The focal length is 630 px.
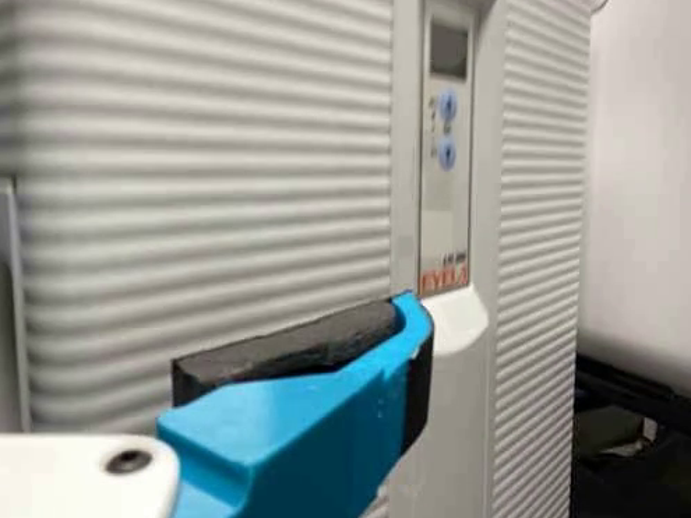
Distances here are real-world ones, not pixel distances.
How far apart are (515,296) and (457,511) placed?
0.095 meters

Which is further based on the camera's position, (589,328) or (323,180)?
(589,328)

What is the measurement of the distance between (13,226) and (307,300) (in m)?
0.086

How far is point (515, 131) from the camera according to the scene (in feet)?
0.907

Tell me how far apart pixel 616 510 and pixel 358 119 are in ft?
1.263

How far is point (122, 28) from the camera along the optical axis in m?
0.143

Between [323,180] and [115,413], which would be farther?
[323,180]

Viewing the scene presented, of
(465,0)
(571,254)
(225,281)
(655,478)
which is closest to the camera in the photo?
(225,281)

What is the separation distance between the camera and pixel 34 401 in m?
0.149

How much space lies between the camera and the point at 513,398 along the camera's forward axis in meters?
0.295

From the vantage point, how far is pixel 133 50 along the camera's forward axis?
146mm

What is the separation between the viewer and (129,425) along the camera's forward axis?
15.7 centimetres

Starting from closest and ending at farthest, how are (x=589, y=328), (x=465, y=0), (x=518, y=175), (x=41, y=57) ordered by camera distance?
(x=41, y=57)
(x=465, y=0)
(x=518, y=175)
(x=589, y=328)

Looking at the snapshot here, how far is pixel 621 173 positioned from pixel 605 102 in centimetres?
4.4

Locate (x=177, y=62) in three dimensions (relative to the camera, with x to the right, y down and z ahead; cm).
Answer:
(-4.2, -4.9, 15.4)

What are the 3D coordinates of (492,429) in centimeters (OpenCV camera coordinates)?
(6.4, 7.4, 28.2)

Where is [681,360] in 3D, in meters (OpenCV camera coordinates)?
(0.181, 0.055, 0.352)

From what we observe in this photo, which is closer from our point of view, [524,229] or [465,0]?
[465,0]

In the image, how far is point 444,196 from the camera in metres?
0.244

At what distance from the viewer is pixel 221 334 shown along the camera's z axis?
173 millimetres

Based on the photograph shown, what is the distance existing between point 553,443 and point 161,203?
260mm

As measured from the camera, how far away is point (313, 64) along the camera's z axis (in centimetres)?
18.6

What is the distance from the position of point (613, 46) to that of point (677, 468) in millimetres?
339
